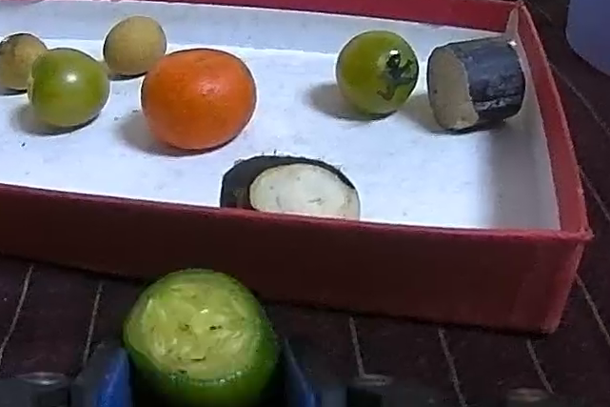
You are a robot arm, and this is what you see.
If arms enter from the left and right edges of the photo and the nearer arm always does the grasp, should the left arm take the green cut fruit at (200, 337)? Answer in JSON.
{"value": "yes"}
Pushing the red tray at (68, 200) leftward: does that bring it nearer the image centre? Answer in JSON.
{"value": "no"}
Does the right side of the frame lie nearer to the red tray at (68, 200) than the left side does? Answer in JSON.
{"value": "no"}
Once the photo is flipped left to right, which side of the frame holds the green cut fruit at (200, 337), right or left? Answer in JSON.
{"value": "right"}
